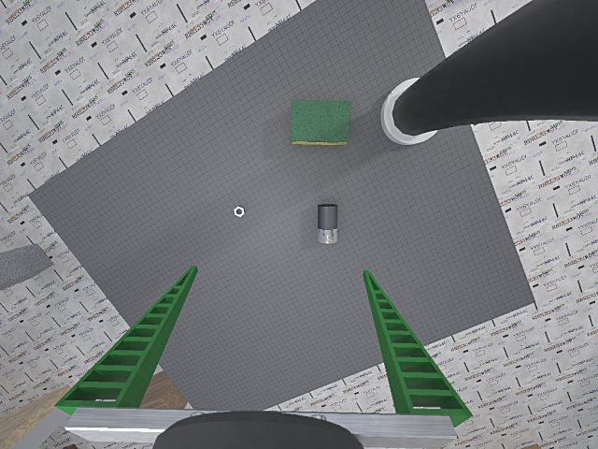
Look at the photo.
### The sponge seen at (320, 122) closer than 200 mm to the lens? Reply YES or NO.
NO.

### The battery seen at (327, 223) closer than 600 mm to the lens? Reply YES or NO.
YES.

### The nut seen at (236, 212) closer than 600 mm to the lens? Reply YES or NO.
YES.

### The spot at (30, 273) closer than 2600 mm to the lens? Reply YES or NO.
YES.

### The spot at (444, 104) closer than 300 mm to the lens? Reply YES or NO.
YES.

